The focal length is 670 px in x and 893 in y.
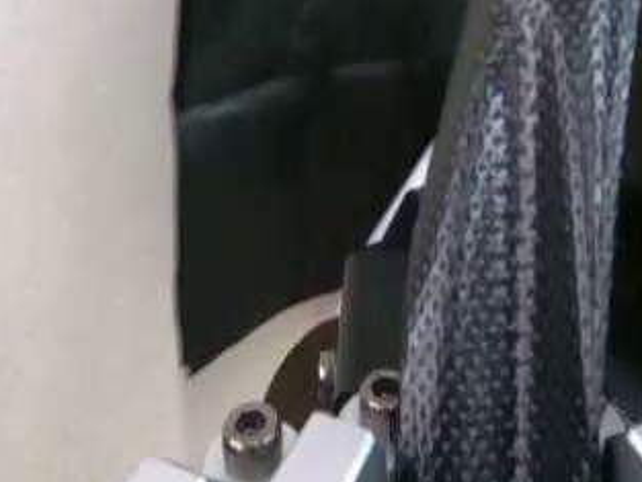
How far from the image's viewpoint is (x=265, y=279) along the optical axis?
360mm

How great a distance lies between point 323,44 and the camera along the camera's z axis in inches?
12.63

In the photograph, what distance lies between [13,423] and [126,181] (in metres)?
0.143

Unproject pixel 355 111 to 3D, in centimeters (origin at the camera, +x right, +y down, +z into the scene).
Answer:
(1.9, -5.0, 34.4)

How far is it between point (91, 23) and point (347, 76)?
0.133 metres

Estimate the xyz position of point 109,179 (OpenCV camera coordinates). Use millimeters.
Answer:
(-117, -25, 383)

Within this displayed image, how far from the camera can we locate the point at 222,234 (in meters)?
0.335

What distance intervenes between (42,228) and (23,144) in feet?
0.126

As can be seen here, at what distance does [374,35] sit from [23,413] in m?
0.279

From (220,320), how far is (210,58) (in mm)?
106

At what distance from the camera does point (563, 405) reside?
0.082m

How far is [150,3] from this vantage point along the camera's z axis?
1.155ft

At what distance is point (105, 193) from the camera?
1.263 feet

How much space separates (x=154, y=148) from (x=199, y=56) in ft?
0.308

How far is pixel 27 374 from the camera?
41.7 centimetres

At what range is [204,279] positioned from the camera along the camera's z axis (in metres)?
0.340

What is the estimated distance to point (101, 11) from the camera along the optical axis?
0.348 m

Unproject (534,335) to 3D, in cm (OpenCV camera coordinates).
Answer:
(2.7, 0.9, 8.2)
